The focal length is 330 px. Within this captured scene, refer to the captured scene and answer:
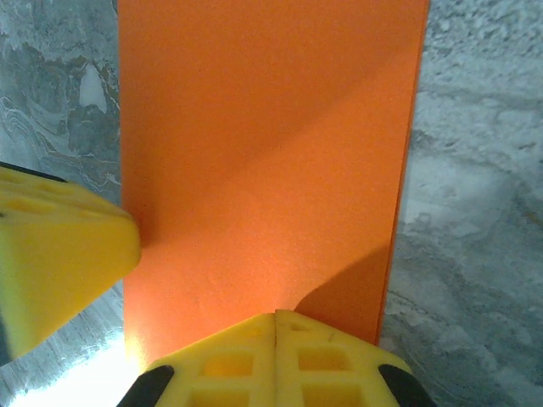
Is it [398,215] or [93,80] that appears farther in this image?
[93,80]

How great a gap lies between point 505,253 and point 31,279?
0.337 feet

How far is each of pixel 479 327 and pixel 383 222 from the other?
0.028m

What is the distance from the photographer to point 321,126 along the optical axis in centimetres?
7.9

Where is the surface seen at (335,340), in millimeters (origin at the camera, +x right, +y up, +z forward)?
(14, -30, 73)

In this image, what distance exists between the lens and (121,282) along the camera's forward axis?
0.144 m

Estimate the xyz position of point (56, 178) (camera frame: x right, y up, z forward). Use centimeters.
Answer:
(-7.7, 0.9, 11.7)

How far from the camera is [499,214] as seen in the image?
0.200 ft

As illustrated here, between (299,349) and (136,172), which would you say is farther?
(136,172)

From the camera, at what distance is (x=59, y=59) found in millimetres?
146

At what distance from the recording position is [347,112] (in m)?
0.075

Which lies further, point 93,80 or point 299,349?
point 93,80

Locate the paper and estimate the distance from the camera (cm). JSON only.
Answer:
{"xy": [262, 143], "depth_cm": 8.9}

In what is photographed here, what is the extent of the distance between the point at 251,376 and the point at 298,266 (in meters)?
0.033

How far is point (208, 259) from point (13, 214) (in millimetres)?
53

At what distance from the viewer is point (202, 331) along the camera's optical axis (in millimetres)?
115

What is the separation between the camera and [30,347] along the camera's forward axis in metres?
0.081

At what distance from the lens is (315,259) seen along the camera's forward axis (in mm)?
85
